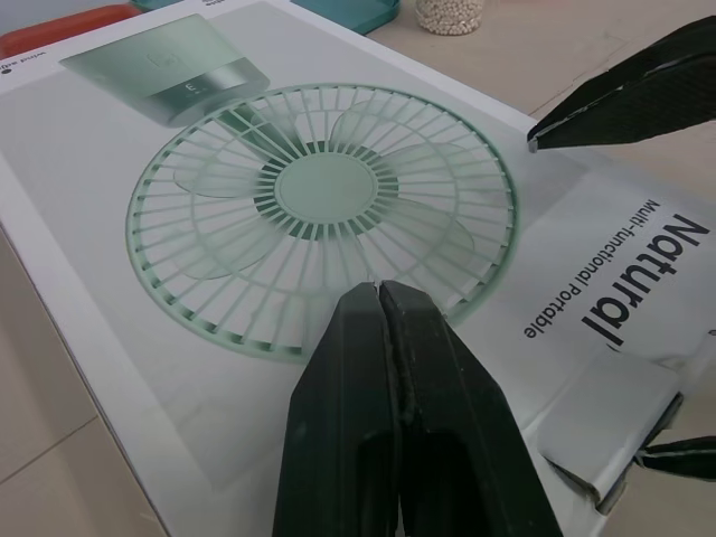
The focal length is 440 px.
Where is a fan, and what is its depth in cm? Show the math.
Position in the image: (304, 192)
Endpoints: (133, 265), (506, 170)
Apparent size = √((506 − 133)² + (265 − 170)²) = 385 px
Real size ≈ 10.9 cm
Distance from the camera = focal length × real size ÷ apparent size = 440 × 10.9 ÷ 385 = 12.5 cm
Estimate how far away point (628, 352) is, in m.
0.099
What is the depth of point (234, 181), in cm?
13.0
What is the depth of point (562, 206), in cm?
12.6
